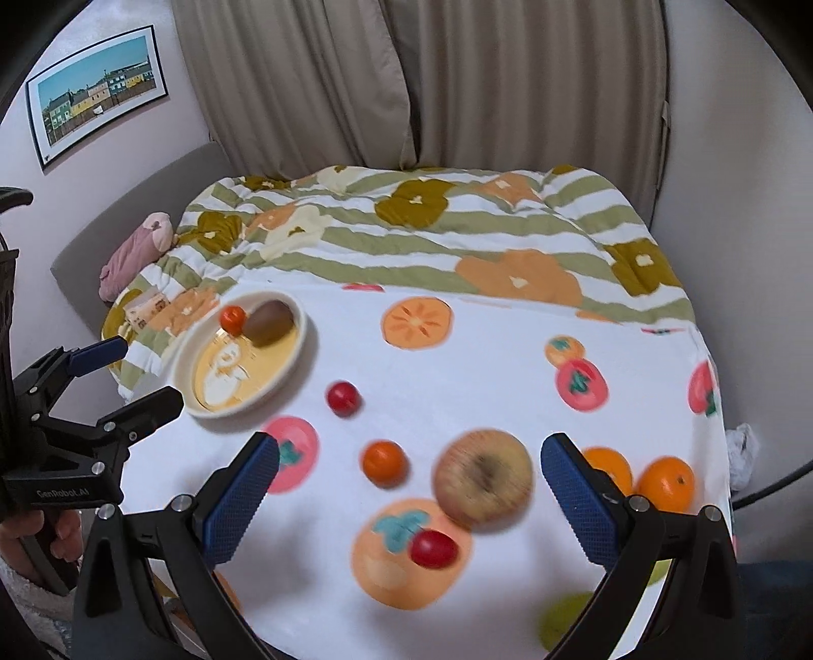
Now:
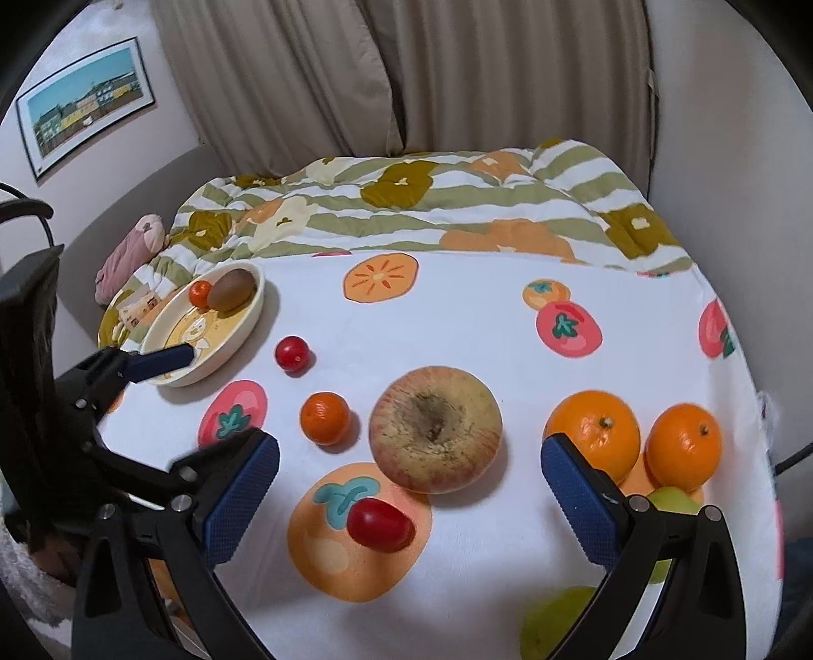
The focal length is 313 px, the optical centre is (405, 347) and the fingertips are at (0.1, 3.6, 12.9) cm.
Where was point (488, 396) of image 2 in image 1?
[526, 455]
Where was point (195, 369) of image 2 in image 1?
[242, 405]
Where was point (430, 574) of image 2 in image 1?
[469, 586]
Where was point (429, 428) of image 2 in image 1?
[484, 481]
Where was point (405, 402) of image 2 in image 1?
[468, 463]
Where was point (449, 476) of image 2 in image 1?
[496, 515]
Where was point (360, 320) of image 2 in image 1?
[403, 367]
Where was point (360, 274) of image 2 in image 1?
[397, 317]
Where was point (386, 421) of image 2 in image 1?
[452, 476]
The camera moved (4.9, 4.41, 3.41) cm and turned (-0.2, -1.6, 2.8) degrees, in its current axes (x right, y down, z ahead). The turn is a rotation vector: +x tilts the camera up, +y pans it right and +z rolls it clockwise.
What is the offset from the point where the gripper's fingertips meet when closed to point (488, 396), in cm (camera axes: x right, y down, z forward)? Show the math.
Match in image 1: (526, 455)
Lens distortion: too large to triangulate
Depth by eye ≈ 15.8 cm
Right of the camera ≈ 4.3 cm
Down from the camera ≈ 2.6 cm
Offset = (right, down, depth) − fingertips = (4.3, 2.6, 15.8) − (0.1, 3.6, 12.9) = (4.2, -1.0, 2.9) cm
Would closing now pinch that exact spot? no
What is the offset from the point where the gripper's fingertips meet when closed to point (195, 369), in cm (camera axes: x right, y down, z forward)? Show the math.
Match in image 1: (242, 405)
Lens distortion: too large to triangulate
Depth by eye ≈ 24.7 cm
Right of the camera ≈ -19.9 cm
Down from the camera ≈ 2.1 cm
Offset = (right, down, depth) − fingertips = (-19.9, 2.1, 24.7) − (0.1, 3.6, 12.9) = (-20.0, -1.5, 11.8) cm
Would closing now pinch that exact spot? no
